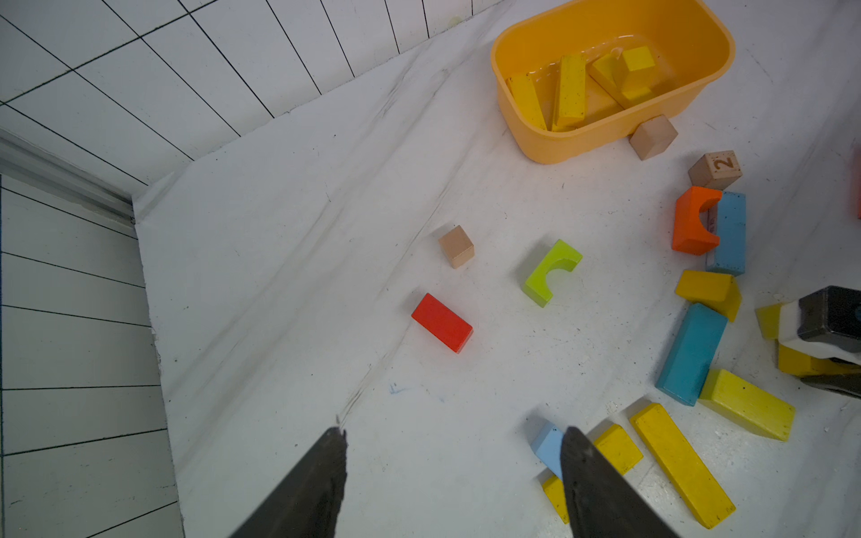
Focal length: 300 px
Query: Suppose the picture is mirrored left-to-right. Is the red block at pixel (432, 314) then to the left or right of the small yellow wooden block at pixel (731, 396)?
Result: right
Query: After a quarter turn counterclockwise, is the red block at pixel (432, 314) above or below the small yellow wooden block at pixel (731, 396)?
Result: below
